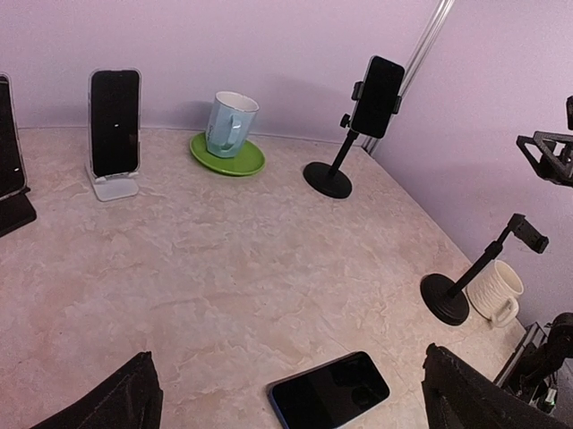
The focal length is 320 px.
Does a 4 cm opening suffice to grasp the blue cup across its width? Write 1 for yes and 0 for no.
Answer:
0
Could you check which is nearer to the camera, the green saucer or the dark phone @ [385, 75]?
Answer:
dark phone
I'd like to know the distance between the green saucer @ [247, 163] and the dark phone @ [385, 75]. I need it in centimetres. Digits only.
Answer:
30.6
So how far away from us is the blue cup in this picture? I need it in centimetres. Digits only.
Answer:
51.4
